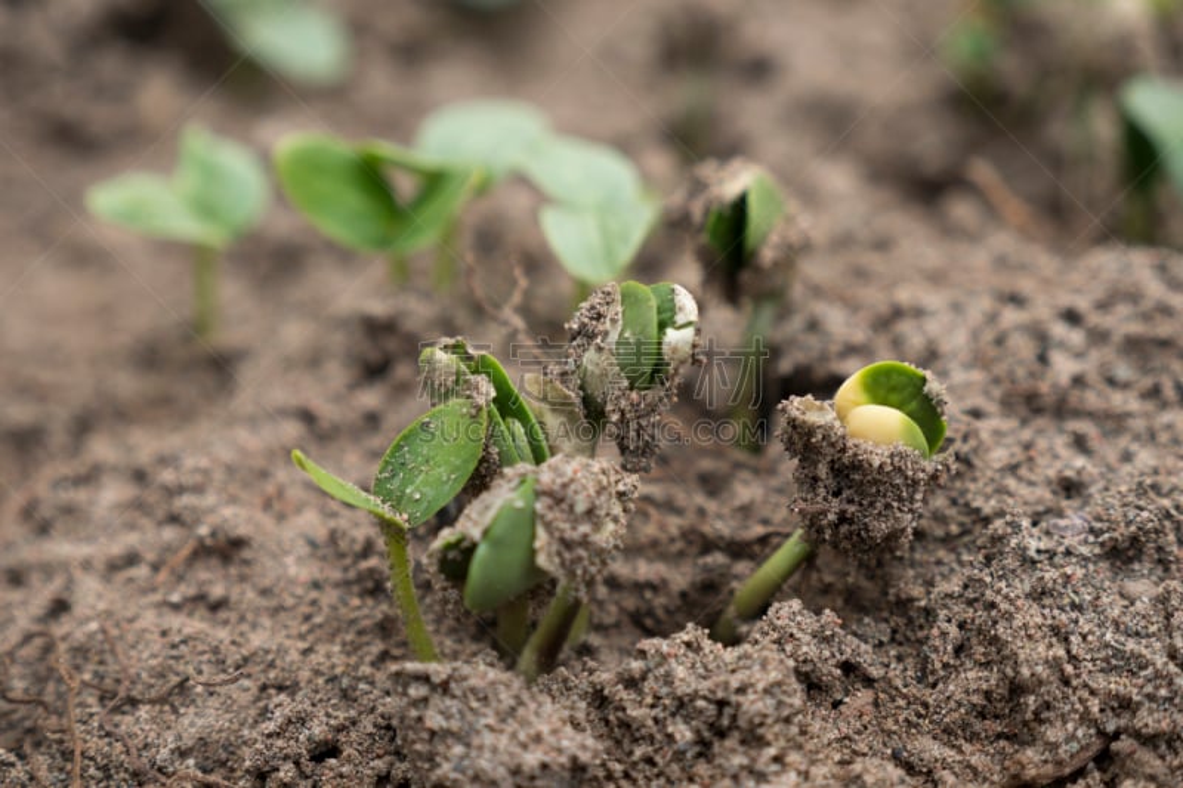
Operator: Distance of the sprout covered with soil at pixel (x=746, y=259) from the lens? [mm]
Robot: It's 235 mm away.
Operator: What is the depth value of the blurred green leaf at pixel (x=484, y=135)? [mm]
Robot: Its depth is about 273 mm.
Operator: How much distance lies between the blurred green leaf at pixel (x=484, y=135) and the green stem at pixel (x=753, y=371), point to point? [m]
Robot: Somewhere around 0.065 m.
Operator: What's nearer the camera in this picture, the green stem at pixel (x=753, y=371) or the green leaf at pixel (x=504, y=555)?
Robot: The green leaf is nearer.
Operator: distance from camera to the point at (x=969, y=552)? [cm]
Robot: The camera is 20.9 cm from the point at (x=969, y=552).
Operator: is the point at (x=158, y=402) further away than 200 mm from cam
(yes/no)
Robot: Yes
